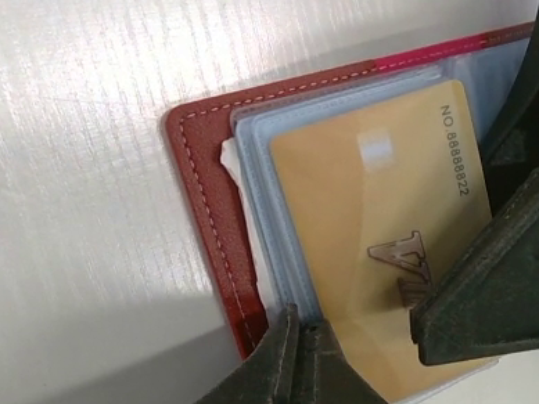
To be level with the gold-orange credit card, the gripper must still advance 1.0 in.
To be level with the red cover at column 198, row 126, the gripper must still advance 1.2 in.
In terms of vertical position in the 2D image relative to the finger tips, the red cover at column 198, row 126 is further up.
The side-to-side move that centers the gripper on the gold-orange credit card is 0.8 in to the right.
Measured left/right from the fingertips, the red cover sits 1.0 in to the left.
